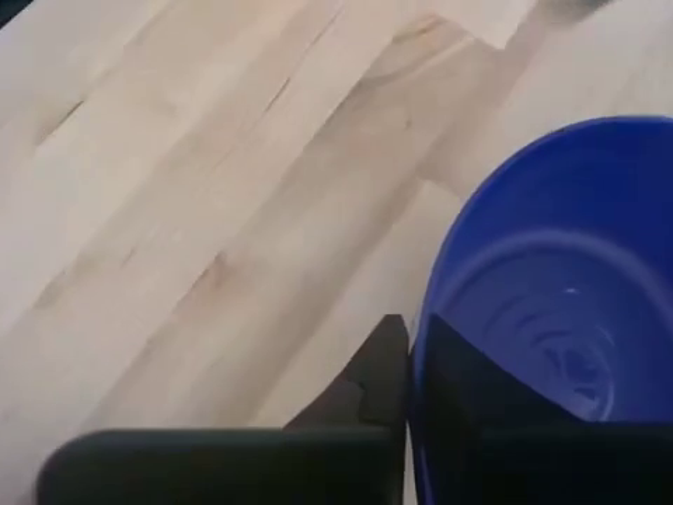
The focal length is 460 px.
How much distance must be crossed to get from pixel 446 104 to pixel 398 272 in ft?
0.273

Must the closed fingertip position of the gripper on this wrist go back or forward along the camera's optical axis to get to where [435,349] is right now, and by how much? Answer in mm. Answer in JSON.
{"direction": "back", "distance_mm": 24}

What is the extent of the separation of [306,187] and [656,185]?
12.7cm

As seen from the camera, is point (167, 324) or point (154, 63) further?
point (154, 63)

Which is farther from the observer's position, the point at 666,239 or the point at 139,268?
the point at 139,268

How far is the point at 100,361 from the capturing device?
178 millimetres

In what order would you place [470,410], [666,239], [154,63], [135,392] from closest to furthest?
[470,410], [666,239], [135,392], [154,63]

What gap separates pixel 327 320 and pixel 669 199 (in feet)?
0.398

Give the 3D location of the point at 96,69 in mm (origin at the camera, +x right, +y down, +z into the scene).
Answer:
(-108, -83, 214)

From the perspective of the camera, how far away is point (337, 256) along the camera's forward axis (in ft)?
0.618

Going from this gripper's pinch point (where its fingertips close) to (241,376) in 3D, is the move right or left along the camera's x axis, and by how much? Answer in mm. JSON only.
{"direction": "left", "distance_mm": 54}

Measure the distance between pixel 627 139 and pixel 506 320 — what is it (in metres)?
0.059

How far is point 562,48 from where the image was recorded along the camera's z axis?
0.216m

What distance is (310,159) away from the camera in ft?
0.657

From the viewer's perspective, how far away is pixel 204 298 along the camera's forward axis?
18.4 centimetres

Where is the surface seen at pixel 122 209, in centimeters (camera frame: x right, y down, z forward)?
(-8.8, -1.8, 19.5)

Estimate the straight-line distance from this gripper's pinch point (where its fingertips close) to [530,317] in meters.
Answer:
0.050

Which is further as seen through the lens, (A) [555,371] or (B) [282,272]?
(B) [282,272]

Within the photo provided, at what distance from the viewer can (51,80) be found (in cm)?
21.2

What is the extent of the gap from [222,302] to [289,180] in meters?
0.058

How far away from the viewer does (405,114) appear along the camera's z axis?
20.6cm

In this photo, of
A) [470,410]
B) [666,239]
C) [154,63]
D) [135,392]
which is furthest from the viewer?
[154,63]

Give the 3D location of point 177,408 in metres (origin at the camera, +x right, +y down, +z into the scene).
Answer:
(-0.059, 0.058, 0.173)

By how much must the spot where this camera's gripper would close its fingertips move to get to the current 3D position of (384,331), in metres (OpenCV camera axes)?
(-0.008, -0.003, -0.014)

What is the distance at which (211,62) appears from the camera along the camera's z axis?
0.215m

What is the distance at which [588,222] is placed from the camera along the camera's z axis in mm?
132

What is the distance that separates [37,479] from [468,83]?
23.5cm
